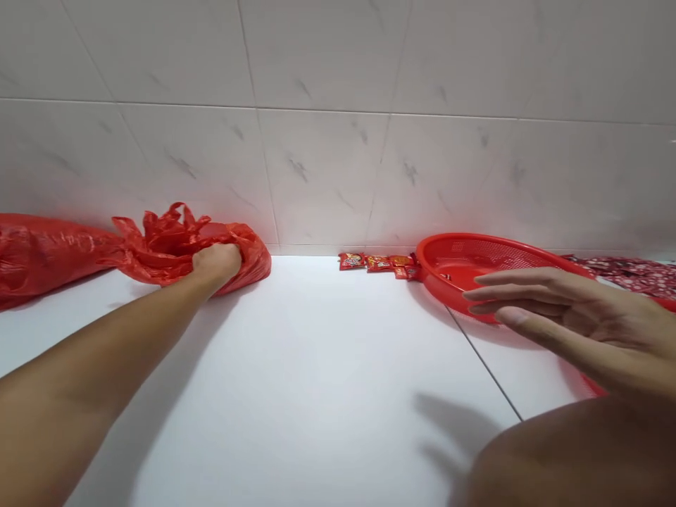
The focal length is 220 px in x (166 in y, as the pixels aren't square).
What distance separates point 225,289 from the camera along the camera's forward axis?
0.462 metres

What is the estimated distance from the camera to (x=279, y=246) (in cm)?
64.4

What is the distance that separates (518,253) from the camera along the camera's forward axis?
63.8 cm

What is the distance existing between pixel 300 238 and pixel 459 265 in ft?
1.576

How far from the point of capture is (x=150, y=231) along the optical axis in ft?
1.349

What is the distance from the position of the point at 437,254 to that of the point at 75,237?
0.913m

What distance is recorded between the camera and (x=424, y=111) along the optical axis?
16.40 inches

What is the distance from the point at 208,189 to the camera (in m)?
0.511

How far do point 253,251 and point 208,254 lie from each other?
0.266 ft

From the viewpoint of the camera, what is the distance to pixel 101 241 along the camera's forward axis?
545 mm

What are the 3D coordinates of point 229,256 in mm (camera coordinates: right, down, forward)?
(-206, 7, 418)

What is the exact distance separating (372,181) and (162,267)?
49.0cm

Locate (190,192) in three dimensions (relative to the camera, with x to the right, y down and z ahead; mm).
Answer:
(-346, -188, 516)

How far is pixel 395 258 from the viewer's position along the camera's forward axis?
2.163ft

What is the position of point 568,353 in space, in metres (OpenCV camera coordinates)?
(0.139, 0.080, 0.135)

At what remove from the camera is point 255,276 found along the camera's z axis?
20.75 inches
